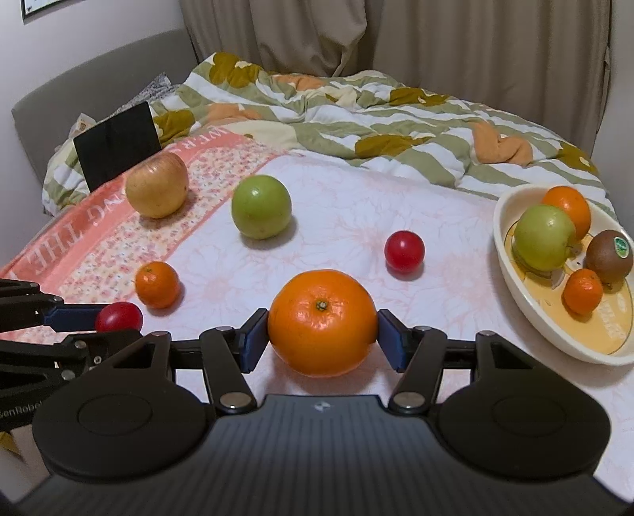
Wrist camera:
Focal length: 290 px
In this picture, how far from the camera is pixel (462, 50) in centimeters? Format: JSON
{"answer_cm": 98.4}
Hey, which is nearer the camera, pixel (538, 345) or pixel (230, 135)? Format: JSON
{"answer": "pixel (538, 345)"}
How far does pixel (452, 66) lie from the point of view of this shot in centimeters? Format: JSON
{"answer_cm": 106.0}
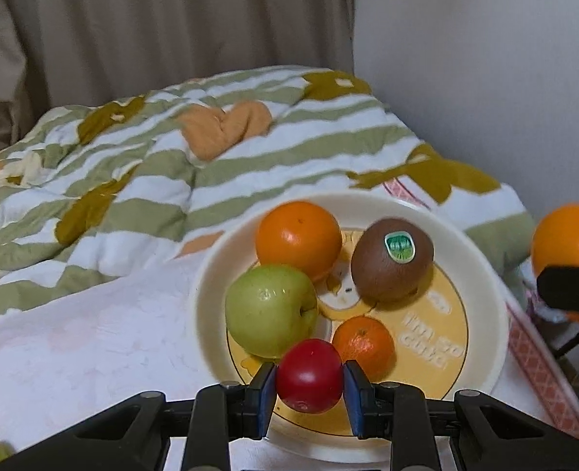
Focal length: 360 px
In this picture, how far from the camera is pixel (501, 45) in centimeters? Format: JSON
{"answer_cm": 59.2}
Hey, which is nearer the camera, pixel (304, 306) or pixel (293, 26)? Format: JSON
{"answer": "pixel (304, 306)"}
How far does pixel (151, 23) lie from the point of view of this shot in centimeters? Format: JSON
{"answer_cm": 103.6}
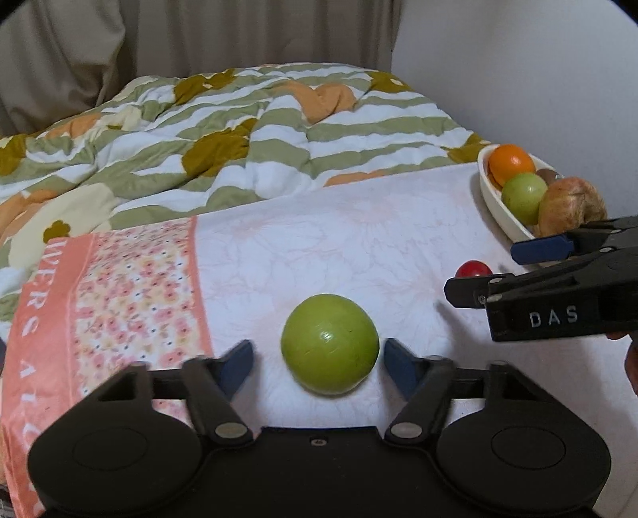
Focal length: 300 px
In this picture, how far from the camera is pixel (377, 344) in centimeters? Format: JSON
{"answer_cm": 15.0}
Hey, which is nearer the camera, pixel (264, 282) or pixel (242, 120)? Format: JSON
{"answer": "pixel (264, 282)"}
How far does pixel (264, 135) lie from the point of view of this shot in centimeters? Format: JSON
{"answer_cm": 54.3}
